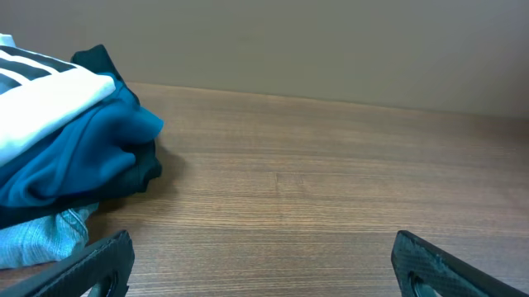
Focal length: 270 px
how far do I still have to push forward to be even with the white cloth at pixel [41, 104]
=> about 152 millimeters
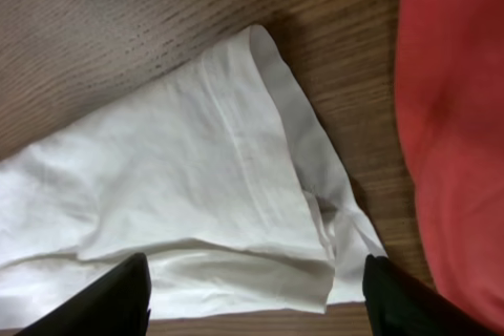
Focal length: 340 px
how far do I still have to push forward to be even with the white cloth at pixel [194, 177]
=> about 73 millimeters
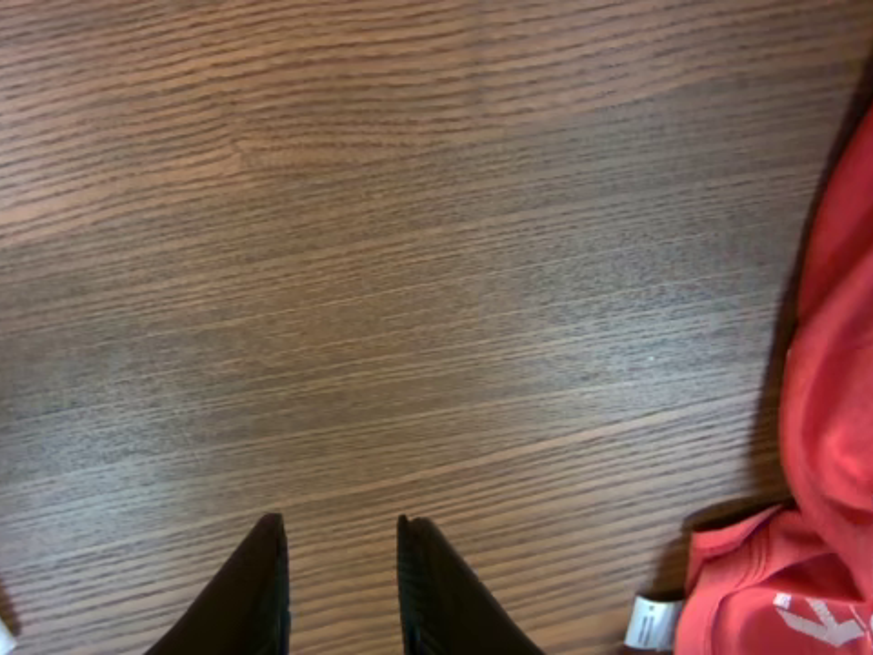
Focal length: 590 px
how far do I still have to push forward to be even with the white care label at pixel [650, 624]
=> about 123 millimeters
